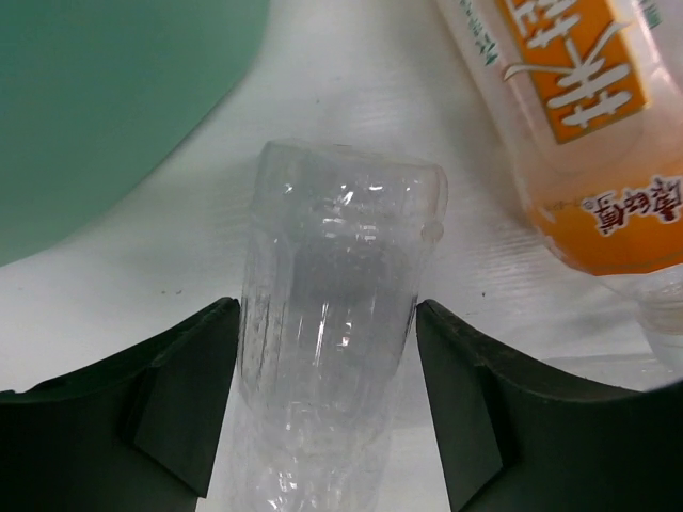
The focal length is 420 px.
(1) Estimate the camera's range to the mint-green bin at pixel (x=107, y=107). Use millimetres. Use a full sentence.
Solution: The distance from the camera to the mint-green bin at pixel (x=107, y=107) is 163 millimetres.
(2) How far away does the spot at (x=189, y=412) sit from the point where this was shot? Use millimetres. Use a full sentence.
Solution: From the viewpoint of this photo, the spot at (x=189, y=412) is 102 millimetres away.
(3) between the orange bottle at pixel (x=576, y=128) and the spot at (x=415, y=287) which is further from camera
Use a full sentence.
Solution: Comparing the spot at (x=415, y=287) and the orange bottle at pixel (x=576, y=128), the more distant object is the spot at (x=415, y=287).
